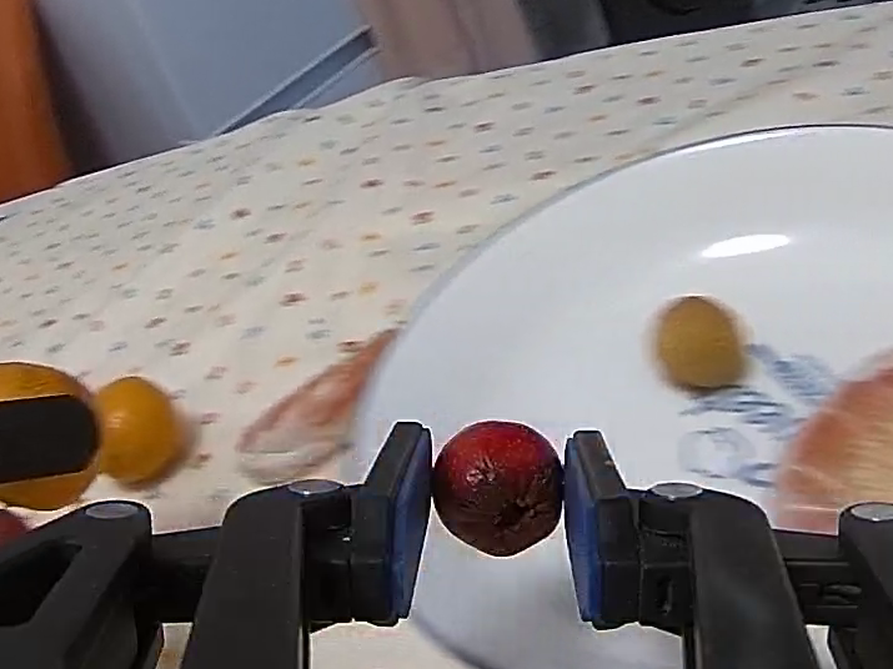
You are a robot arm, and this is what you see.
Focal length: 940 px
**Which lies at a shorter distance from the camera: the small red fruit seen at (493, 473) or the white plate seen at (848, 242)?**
the small red fruit

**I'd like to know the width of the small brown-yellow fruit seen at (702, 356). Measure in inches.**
about 1.0 in

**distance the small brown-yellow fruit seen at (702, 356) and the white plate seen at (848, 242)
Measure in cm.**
about 6.4 cm

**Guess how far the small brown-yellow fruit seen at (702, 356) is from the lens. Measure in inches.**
about 9.9 in

